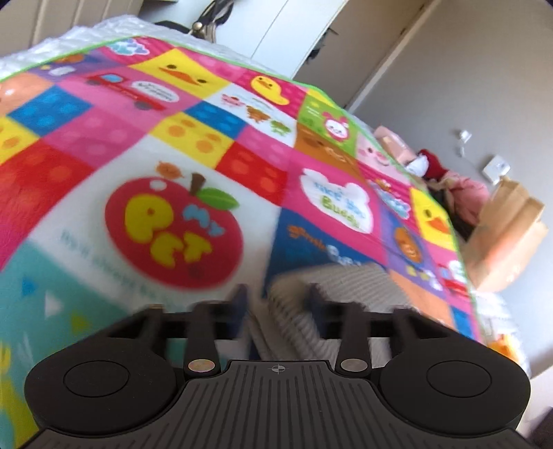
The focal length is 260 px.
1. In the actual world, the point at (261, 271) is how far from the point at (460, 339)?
0.196 meters
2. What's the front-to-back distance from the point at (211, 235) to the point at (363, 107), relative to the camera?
2.270 meters
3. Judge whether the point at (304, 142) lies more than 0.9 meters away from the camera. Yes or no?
no
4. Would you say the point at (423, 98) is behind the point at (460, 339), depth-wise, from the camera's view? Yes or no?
yes
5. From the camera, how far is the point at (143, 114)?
0.291 meters
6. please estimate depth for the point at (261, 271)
0.243 meters
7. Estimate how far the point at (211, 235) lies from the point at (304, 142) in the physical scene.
0.341 meters
